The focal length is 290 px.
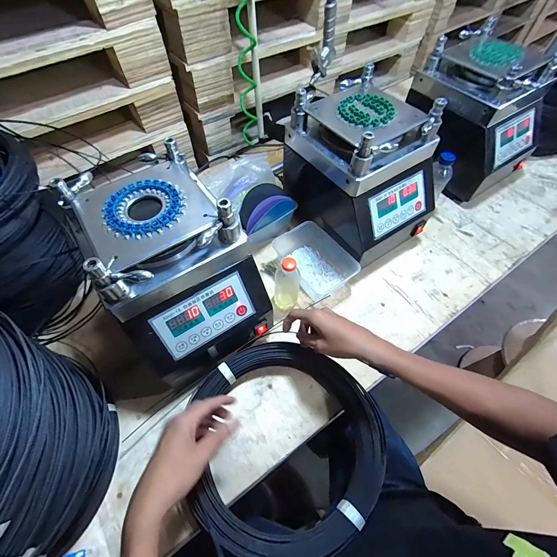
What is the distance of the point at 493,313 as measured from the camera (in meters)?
1.497

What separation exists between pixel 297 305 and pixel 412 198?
33.4 centimetres

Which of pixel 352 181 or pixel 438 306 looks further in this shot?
pixel 438 306

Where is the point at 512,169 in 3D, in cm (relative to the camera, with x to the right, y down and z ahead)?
(65.8, -30.6, 83.3)

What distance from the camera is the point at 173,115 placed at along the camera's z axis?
0.852m

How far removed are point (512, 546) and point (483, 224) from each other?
726mm

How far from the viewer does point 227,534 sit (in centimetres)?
38.7

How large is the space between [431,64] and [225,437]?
920mm

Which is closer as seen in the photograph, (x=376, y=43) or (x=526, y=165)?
(x=526, y=165)

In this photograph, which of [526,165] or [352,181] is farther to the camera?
[526,165]

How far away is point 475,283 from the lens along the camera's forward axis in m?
0.681

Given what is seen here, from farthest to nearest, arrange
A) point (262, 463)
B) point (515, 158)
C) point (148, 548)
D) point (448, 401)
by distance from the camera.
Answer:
1. point (515, 158)
2. point (262, 463)
3. point (448, 401)
4. point (148, 548)

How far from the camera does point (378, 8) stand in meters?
1.138

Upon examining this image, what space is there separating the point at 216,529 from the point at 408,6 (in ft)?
5.376

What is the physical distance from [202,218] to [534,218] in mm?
891

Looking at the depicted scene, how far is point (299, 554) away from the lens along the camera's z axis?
38.6 centimetres

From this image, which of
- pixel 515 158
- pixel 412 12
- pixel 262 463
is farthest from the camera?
pixel 412 12

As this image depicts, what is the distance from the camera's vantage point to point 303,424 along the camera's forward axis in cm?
50.9

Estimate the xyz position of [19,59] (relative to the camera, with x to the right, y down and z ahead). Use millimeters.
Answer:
(-544, -462, 594)

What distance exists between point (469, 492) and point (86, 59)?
4.387 feet

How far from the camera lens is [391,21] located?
121.1 centimetres

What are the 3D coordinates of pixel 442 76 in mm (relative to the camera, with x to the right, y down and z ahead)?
(392, -482, 705)

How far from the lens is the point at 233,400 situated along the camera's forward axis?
0.421 meters
